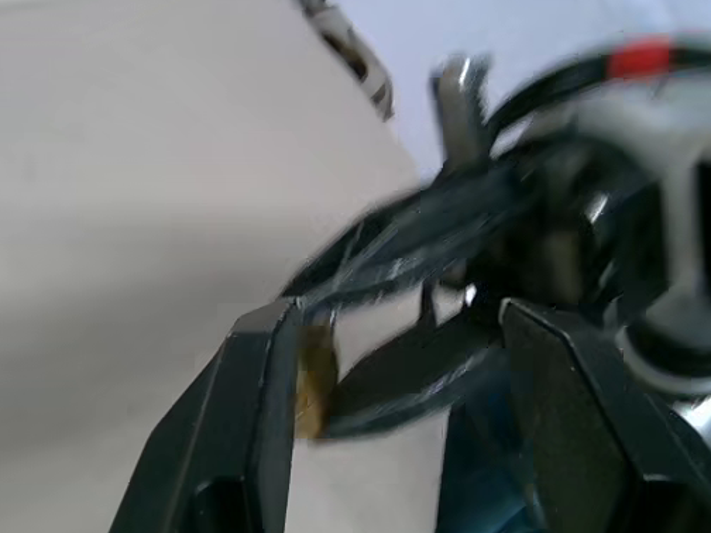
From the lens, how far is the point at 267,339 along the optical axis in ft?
0.26

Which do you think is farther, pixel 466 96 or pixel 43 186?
pixel 43 186

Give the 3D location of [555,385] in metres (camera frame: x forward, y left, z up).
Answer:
(0.080, -0.029, -0.017)

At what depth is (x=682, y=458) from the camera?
63 millimetres

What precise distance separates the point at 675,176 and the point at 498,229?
44 millimetres

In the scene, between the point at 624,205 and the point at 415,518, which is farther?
the point at 415,518

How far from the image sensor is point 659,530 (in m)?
0.06

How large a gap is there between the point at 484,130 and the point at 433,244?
35 mm

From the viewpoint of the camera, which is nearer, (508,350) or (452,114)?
(508,350)

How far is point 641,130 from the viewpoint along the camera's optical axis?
143 mm

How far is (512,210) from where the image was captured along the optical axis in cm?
13.7

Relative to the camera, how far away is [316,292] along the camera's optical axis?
112 millimetres

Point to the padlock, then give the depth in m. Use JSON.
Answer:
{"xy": [315, 385], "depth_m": 0.115}

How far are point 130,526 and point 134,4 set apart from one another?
0.35 metres

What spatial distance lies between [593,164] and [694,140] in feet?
0.08

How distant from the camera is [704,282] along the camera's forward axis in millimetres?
135

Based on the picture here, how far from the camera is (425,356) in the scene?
130 millimetres

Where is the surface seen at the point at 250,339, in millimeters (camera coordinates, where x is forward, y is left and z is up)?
(79, 15, -10)
